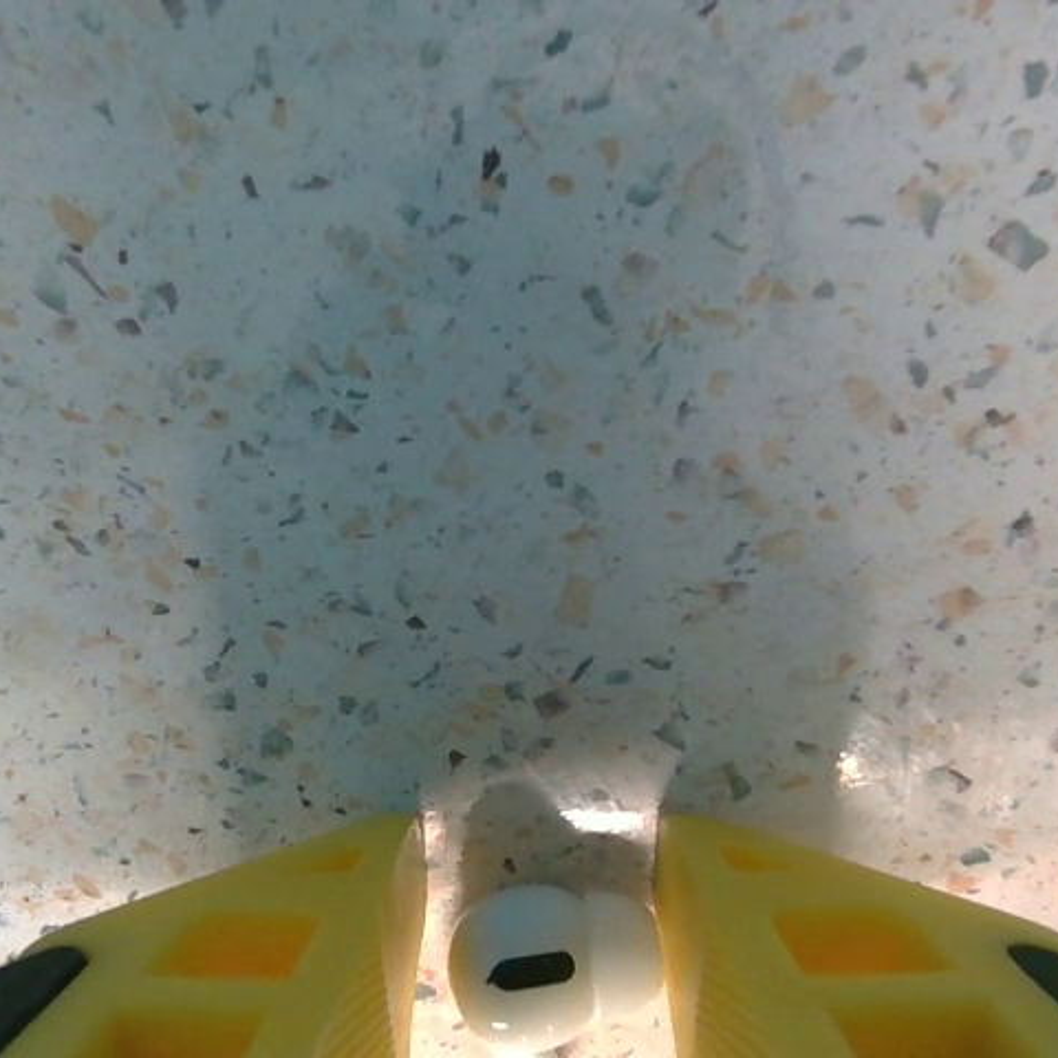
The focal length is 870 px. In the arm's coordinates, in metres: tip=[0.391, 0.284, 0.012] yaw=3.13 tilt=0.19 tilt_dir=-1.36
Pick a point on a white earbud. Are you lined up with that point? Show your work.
White earbud: pixel (549, 959)
Going straight down, the gripper lands at: (538, 858)
Offset right in the image ≈ 0.001 m
Offset up in the image ≈ -0.003 m
Image right, in the arm's axes = (cos(yaw), sin(yaw)) = (cos(3.13), sin(3.13)) = (-1.000, 0.012)
Image up, in the arm's axes = (-sin(yaw), cos(yaw)) = (-0.012, -1.000)
Move = offset right * image right + offset up * image up = 0.001 * (-1.000, 0.012) + (-0.003) * (-0.012, -1.000) = (-0.001, 0.003) m
Goal = tip + move = (0.391, 0.284) + (-0.001, 0.003) = (0.390, 0.287) m
Distance to move = sqrt((-0.001)^2 + 0.003^2) = 0.003 m
Lined up (within 0.02 m)? 0.003 < 0.02, so yes
